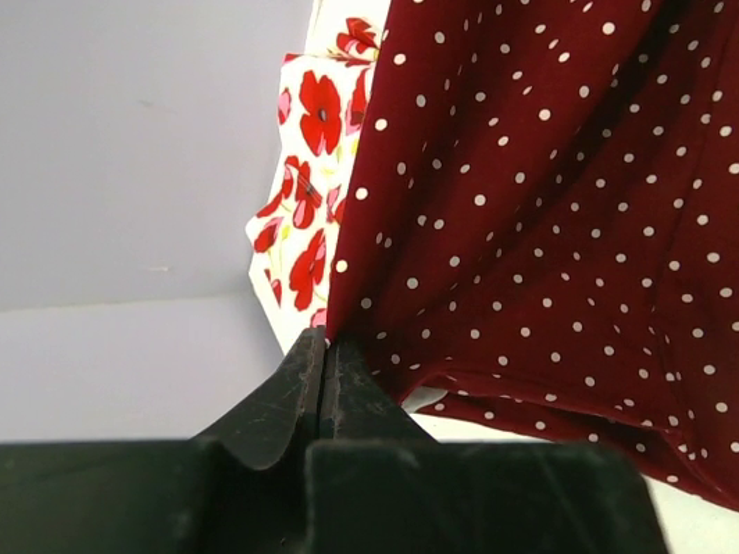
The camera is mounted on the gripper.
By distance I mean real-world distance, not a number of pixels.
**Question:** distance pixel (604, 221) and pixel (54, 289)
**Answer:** 20.7 inches.

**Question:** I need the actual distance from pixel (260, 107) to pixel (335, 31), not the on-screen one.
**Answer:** 4.7 inches.

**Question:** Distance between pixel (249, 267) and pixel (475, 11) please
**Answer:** 19.7 inches.

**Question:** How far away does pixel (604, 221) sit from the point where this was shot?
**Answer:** 8.2 inches.

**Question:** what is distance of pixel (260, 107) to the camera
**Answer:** 20.2 inches.

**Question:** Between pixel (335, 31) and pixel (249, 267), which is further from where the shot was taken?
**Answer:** Pixel (249, 267).

